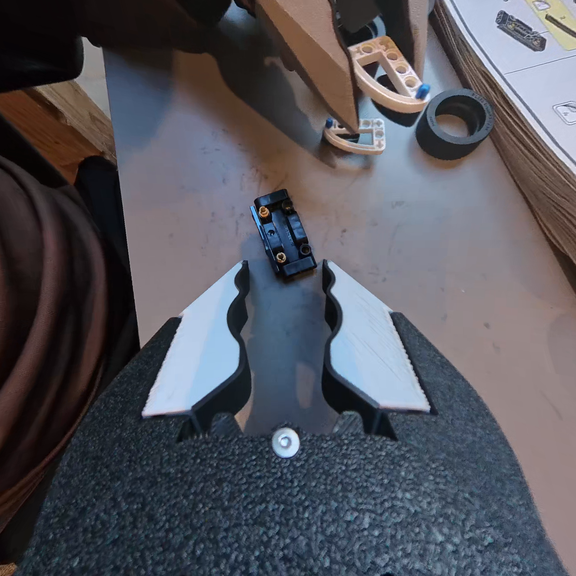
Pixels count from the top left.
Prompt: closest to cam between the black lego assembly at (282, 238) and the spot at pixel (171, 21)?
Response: black lego assembly at (282, 238)

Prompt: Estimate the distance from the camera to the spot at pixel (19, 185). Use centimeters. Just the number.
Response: 19.5

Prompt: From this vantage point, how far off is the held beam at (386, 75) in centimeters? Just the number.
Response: 11.0

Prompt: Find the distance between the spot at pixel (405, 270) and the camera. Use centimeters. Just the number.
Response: 15.4

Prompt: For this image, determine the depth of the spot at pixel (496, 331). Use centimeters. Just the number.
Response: 14.5

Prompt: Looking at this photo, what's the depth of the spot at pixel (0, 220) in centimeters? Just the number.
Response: 16.3

